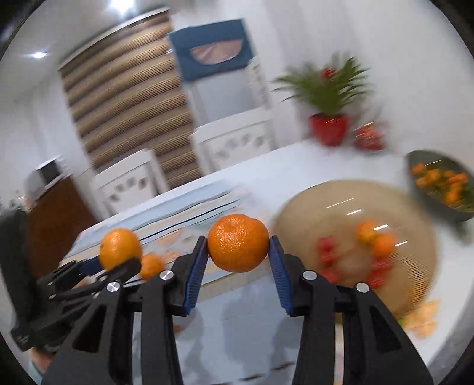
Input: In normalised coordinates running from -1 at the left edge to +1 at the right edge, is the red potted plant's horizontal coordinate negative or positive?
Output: positive
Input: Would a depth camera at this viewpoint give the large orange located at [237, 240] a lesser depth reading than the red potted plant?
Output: yes
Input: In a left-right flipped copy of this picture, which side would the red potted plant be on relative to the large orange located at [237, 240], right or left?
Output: left
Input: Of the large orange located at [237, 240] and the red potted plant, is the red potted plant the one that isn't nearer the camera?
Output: yes
